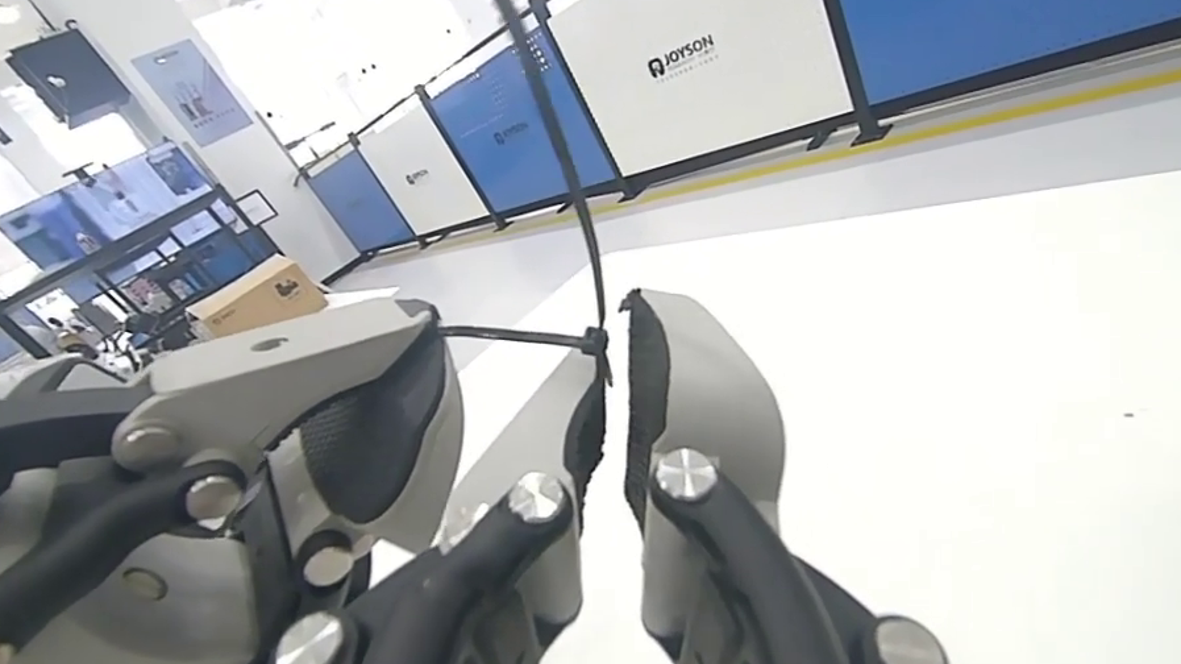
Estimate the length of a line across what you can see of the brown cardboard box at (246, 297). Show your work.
True size: about 30.6 cm
Opposite edges: (188, 313), (311, 280)
Size in pixels = sqrt((311 - 188)^2 + (313 - 280)^2) = 127 px
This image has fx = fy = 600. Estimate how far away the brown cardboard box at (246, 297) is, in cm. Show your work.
Depth = focal length * true size / size in pixels = 600 * 30.6 / 127 = 144.6 cm
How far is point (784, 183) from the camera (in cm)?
222.2
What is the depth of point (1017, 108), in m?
1.817
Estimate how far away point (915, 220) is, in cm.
45.8
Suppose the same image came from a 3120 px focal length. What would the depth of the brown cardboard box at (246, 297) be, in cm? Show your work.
Depth = focal length * true size / size in pixels = 3120 * 30.6 / 127 = 751.7 cm
